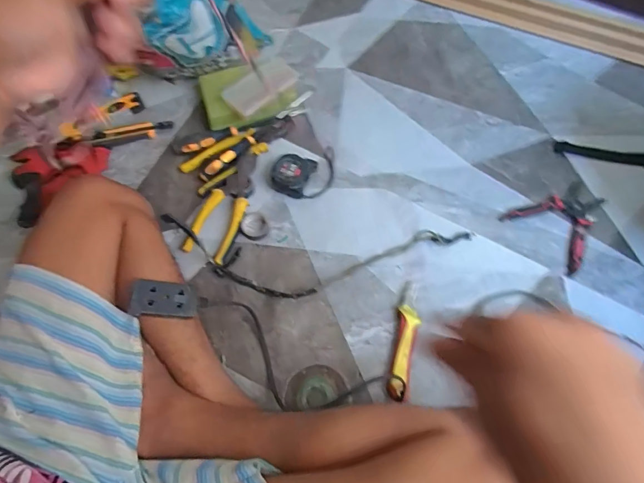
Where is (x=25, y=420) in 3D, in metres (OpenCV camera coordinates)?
(-0.300, 0.182, 0.406)

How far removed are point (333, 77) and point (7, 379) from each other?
705 millimetres

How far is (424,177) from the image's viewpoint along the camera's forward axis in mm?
686

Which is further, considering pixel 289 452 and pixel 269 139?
pixel 269 139

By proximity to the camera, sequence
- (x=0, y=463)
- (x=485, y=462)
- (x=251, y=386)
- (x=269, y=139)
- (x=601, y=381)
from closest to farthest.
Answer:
(x=601, y=381) → (x=485, y=462) → (x=0, y=463) → (x=251, y=386) → (x=269, y=139)

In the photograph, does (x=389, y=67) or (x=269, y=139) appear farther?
(x=389, y=67)

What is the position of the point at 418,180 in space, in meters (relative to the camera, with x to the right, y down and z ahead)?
(0.166, -0.105, 0.682)

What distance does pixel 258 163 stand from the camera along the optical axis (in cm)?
70.0

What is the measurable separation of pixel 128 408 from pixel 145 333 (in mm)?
93

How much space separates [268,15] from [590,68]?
0.68 m

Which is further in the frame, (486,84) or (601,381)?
(486,84)

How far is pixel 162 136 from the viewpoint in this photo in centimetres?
73.3

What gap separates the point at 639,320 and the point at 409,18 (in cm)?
72.7

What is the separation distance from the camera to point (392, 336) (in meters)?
0.58

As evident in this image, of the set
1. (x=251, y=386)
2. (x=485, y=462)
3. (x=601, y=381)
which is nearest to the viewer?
(x=601, y=381)

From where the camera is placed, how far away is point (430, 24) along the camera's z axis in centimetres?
85.4

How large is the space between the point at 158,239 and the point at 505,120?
0.65 metres

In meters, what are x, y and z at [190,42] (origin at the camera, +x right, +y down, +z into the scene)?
(-0.198, -0.301, 0.602)

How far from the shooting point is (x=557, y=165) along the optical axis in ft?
2.26

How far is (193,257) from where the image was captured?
0.64 metres

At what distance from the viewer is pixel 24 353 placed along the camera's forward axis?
447 millimetres

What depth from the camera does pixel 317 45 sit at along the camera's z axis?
0.81 m

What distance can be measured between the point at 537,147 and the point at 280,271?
20.05 inches
